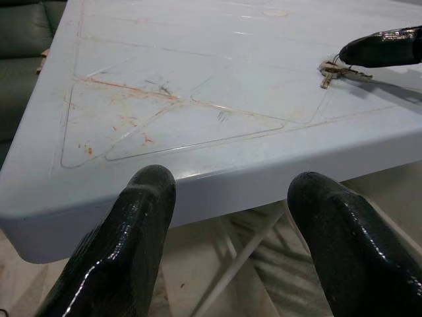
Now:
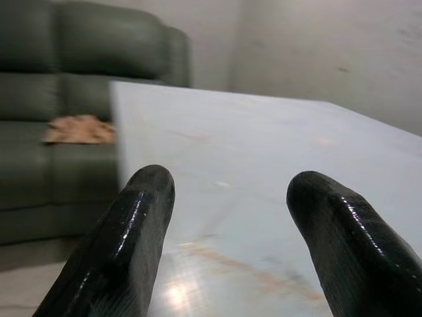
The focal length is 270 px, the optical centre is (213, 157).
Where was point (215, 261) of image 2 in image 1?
[97, 84]
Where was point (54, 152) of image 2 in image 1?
hidden
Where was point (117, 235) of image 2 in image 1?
on the gripper
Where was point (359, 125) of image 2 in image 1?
out of view
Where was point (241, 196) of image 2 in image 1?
[151, 51]
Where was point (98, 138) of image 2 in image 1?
hidden
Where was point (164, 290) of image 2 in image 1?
[45, 98]
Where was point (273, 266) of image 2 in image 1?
[148, 84]
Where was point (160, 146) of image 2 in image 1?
[94, 28]
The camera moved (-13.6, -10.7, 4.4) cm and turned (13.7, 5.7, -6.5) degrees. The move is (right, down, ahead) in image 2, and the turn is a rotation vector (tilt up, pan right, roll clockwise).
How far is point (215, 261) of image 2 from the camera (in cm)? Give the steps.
Match in image 1: (97, 84)
Lens distortion: small
Corrected for the turn = (97, 84) rotated by (-13.7, -5.7, 6.5) degrees = (75, 134)
Shift in x = 75 − 215 = -140 px
Pixels from centre = 75 − 213 = -138 px
Depth = (focal length × move right − pixels from centre × move ahead) / shift = (270 × (-13.6) − (-138) × 4.4) / (-140) = (-3672 − (-607.2)) / (-140) = -3064.8 / (-140) = 21.9 cm
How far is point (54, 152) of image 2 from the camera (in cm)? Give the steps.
Match in image 1: hidden, so can't triangulate
Depth ≈ 88.8 cm
